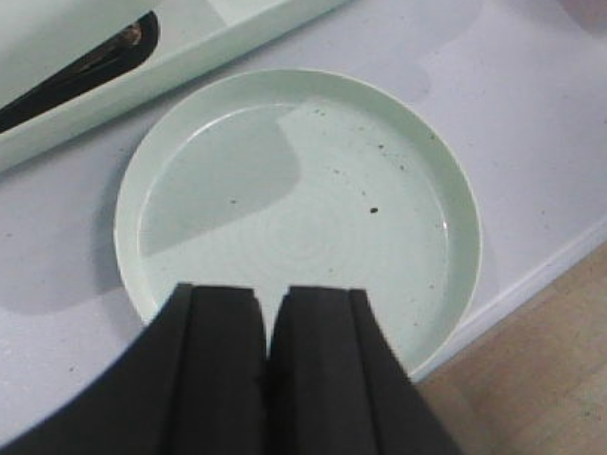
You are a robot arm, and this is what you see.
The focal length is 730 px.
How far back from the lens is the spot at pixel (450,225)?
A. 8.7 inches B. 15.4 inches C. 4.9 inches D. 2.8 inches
B. 15.4 inches
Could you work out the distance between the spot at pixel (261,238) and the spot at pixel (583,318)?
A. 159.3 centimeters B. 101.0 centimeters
B. 101.0 centimeters
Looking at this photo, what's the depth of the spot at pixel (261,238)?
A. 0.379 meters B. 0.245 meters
A. 0.379 meters
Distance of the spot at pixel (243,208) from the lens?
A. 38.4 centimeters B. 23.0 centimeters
A. 38.4 centimeters
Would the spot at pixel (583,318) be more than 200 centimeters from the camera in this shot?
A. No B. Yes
A. No
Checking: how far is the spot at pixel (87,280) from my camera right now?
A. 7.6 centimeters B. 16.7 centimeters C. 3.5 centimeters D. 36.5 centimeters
D. 36.5 centimeters
